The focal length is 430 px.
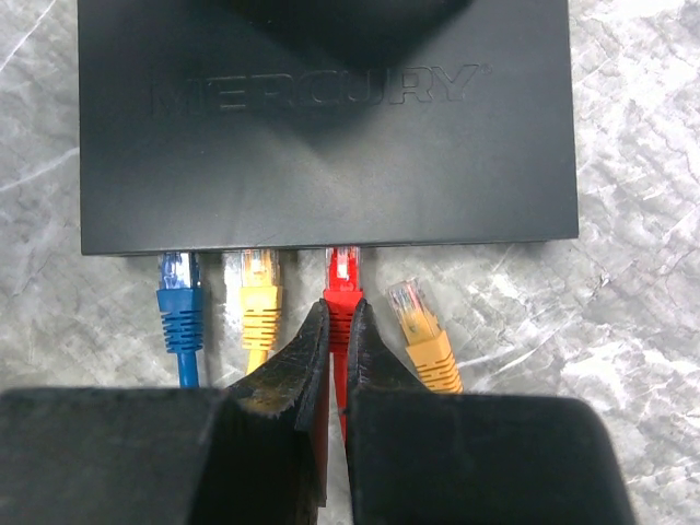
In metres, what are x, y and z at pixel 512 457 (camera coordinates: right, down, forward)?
(0.011, 0.014, 0.031)

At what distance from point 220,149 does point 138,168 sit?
2.8 centimetres

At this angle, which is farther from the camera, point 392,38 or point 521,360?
point 521,360

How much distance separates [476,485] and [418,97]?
12.4 centimetres

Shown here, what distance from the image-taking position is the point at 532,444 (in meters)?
0.031

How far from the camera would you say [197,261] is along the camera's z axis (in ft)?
0.498

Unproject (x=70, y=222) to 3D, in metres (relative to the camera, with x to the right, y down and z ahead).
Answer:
(-0.111, -0.015, 0.165)

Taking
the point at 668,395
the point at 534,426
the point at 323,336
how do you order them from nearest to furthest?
the point at 534,426, the point at 323,336, the point at 668,395

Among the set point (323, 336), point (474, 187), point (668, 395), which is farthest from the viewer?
point (668, 395)

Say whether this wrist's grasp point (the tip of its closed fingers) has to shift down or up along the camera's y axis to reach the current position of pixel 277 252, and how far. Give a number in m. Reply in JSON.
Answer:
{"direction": "up", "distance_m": 0.021}

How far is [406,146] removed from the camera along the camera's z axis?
13.4 cm

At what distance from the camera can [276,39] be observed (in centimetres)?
13.6

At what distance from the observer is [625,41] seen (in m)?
0.156

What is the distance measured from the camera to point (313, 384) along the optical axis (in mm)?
83

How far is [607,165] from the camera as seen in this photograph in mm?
156

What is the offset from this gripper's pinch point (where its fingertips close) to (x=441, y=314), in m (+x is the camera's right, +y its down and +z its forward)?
(0.036, 0.001, 0.008)

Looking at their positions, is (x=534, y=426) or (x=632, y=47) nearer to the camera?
(x=534, y=426)

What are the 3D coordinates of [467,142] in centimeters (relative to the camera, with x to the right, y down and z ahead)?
(3.4, -3.6, 13.3)

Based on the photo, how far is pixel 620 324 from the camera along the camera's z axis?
155 mm

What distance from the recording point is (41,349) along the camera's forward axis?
0.165 m

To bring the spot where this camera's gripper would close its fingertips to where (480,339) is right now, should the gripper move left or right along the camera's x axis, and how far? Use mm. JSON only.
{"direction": "right", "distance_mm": 50}

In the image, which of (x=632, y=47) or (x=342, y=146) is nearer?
(x=342, y=146)

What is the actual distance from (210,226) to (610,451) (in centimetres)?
12.7

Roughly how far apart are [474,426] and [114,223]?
141 mm

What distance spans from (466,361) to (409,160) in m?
0.076

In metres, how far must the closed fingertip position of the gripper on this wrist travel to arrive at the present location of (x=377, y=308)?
0.016

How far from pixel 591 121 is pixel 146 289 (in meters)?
0.177
